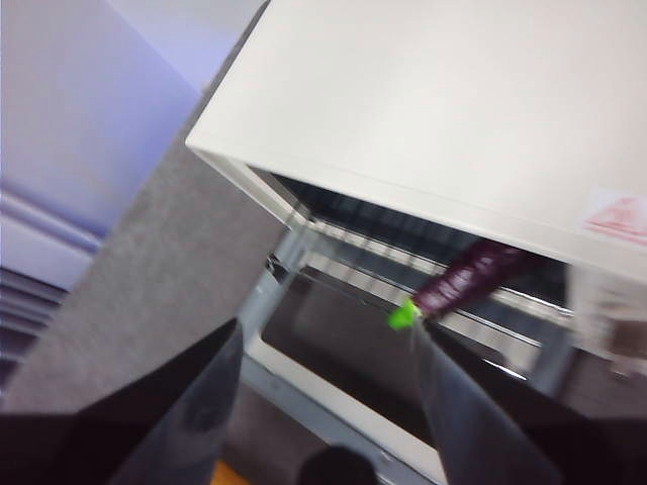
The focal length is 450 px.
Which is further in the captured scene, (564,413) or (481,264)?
(481,264)

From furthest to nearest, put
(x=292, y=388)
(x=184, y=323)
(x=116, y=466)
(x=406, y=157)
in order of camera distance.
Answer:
(x=184, y=323) > (x=292, y=388) > (x=406, y=157) > (x=116, y=466)

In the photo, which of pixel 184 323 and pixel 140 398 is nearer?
pixel 140 398

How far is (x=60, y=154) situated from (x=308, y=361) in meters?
0.963

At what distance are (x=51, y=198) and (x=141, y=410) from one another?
49.09 inches

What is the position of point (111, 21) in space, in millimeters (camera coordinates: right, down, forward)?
(-513, -513, 1068)

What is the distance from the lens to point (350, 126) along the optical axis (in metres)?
0.273

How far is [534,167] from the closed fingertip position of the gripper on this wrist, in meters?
0.136

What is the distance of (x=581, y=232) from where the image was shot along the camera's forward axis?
0.193 meters

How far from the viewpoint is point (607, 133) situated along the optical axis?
0.203 metres

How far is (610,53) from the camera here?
8.53 inches

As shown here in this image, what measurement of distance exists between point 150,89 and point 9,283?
1.970 feet

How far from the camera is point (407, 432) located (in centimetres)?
35.5

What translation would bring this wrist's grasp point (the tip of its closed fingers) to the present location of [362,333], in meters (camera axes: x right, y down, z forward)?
(0.030, 0.065, 0.308)

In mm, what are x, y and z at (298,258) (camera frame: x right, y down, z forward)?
(-34, 18, 473)

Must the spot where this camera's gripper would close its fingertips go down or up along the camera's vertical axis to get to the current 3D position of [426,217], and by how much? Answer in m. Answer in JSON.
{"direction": "up", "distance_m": 0.038}

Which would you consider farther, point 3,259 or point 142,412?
point 3,259

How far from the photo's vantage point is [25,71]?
38.87 inches

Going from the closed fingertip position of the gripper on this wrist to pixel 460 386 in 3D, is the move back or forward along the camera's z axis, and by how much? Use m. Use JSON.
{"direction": "back", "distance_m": 0.036}

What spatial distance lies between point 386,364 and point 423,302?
11.7cm

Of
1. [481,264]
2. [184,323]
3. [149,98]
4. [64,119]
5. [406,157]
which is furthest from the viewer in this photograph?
[149,98]

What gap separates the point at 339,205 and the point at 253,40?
15.3cm

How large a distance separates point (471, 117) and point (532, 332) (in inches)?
7.95

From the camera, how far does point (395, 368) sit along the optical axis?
415 mm

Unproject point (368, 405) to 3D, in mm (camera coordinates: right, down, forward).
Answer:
(33, 149, 412)

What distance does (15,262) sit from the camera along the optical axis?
44.32 inches

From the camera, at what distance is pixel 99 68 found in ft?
3.581
